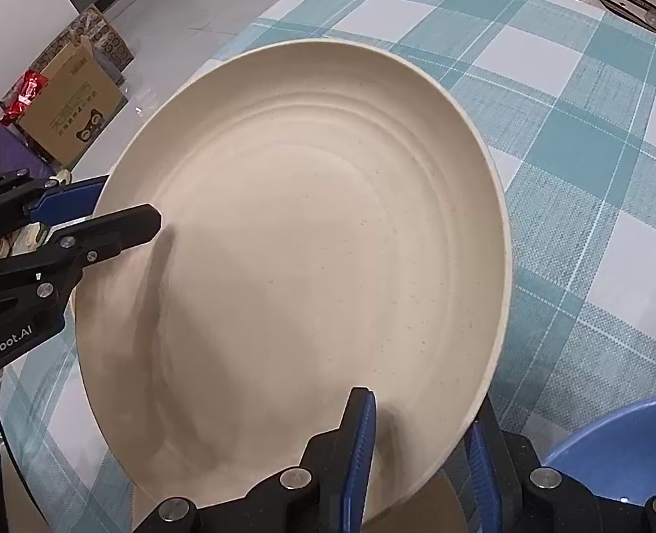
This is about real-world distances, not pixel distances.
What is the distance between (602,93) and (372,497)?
1.069 ft

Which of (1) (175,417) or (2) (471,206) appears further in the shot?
(1) (175,417)

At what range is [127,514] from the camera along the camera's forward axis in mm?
226

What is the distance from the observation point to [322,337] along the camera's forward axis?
0.477ft

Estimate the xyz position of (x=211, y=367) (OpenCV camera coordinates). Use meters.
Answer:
(-0.050, 0.040, 0.162)

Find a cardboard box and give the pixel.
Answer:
(72, 100)

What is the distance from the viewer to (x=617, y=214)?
8.36 inches

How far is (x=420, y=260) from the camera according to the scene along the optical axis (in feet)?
0.447

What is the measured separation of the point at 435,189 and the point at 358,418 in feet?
0.266

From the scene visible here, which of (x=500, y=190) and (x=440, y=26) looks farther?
(x=440, y=26)

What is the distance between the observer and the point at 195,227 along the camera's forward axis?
18.2 cm

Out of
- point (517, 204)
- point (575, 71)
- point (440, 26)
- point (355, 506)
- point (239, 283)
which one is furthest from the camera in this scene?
point (440, 26)

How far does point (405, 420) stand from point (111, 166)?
1256mm

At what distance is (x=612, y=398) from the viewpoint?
0.571 feet

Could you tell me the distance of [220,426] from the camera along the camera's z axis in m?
0.154

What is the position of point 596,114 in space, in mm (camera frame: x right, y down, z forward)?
(195, -122, 245)

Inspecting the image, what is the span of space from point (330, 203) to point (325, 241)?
0.051 ft

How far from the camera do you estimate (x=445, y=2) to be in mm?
338
